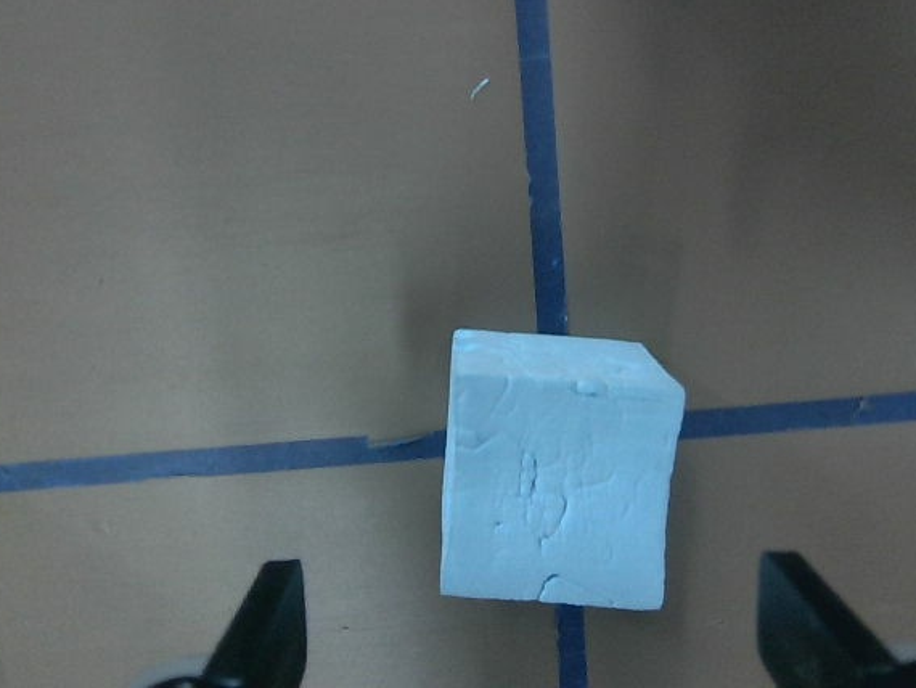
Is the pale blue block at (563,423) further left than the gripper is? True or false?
false

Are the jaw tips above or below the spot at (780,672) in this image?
above

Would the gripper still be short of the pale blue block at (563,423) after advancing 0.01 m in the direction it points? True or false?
true

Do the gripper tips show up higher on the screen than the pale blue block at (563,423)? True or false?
false

